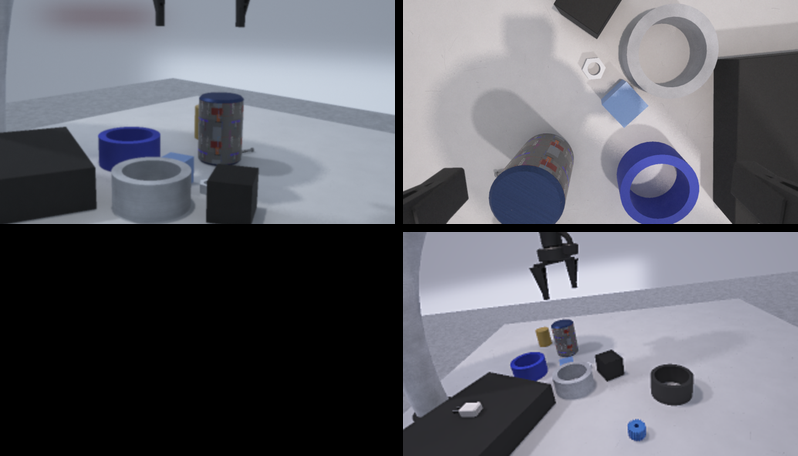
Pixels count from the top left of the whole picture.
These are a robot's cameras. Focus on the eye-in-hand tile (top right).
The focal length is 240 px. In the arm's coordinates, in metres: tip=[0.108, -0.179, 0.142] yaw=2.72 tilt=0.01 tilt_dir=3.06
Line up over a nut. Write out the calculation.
Nut: pixel (599, 73)
Spot straight below the gripper: (596, 97)
Gap right in the image ~ 0.004 m
Gap up in the image ~ 0.033 m
Image right, in the arm's axes = (cos(yaw), sin(yaw)) = (cos(2.72), sin(2.72)) = (-0.912, 0.409)
Image up, in the arm's axes = (-sin(yaw), cos(yaw)) = (-0.409, -0.912)
Move = gap right * image right + gap up * image up = 0.004 * (-0.912, 0.409) + 0.033 * (-0.409, -0.912) = (-0.017, -0.028) m
Target = tip + move = (0.108, -0.179) + (-0.017, -0.028) = (0.091, -0.207) m
Distance to move = sqrt((-0.017)**2 + (-0.028)**2) = 0.033 m
Lined up before the move (within 0.02 m)? 0.033 >= 0.02, so no
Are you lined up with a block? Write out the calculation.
Block: pixel (624, 103)
Spot straight below the gripper: (596, 97)
Gap right in the image ~ 0.032 m
Gap up in the image ~ -0.001 m
Image right, in the arm's axes = (cos(yaw), sin(yaw)) = (cos(2.72), sin(2.72)) = (-0.912, 0.409)
Image up, in the arm's axes = (-sin(yaw), cos(yaw)) = (-0.409, -0.912)
Move = gap right * image right + gap up * image up = 0.032 * (-0.912, 0.409) + (-0.001) * (-0.409, -0.912) = (-0.029, 0.014) m
Target = tip + move = (0.108, -0.179) + (-0.029, 0.014) = (0.079, -0.165) m
Distance to move = sqrt((-0.029)**2 + 0.014**2) = 0.032 m
Lined up (within 0.02 m)? 0.032 >= 0.02, so no
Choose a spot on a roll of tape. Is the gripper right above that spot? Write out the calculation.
Roll of tape: pixel (698, 44)
Spot straight below the gripper: (596, 97)
Gap right in the image ~ 0.122 m
Gap up in the image ~ 0.066 m
Image right, in the arm's axes = (cos(yaw), sin(yaw)) = (cos(2.72), sin(2.72)) = (-0.912, 0.409)
Image up, in the arm's axes = (-sin(yaw), cos(yaw)) = (-0.409, -0.912)
Move = gap right * image right + gap up * image up = 0.122 * (-0.912, 0.409) + 0.066 * (-0.409, -0.912) = (-0.138, -0.010) m
Target = tip + move = (0.108, -0.179) + (-0.138, -0.010) = (-0.030, -0.189) m
Distance to move = sqrt((-0.138)**2 + (-0.010)**2) = 0.138 m
Lined up (within 0.02 m)? 0.138 >= 0.02, so no
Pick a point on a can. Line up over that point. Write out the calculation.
Can: pixel (534, 183)
Spot straight below the gripper: (596, 97)
Gap right in the image ~ -0.061 m
Gap up in the image ~ -0.062 m
Image right, in the arm's axes = (cos(yaw), sin(yaw)) = (cos(2.72), sin(2.72)) = (-0.912, 0.409)
Image up, in the arm's axes = (-sin(yaw), cos(yaw)) = (-0.409, -0.912)
Move = gap right * image right + gap up * image up = -0.061 * (-0.912, 0.409) + (-0.062) * (-0.409, -0.912) = (0.081, 0.032) m
Target = tip + move = (0.108, -0.179) + (0.081, 0.032) = (0.189, -0.147) m
Distance to move = sqrt(0.081**2 + 0.032**2) = 0.087 m
Lined up before the move (within 0.02 m)? 0.087 >= 0.02, so no
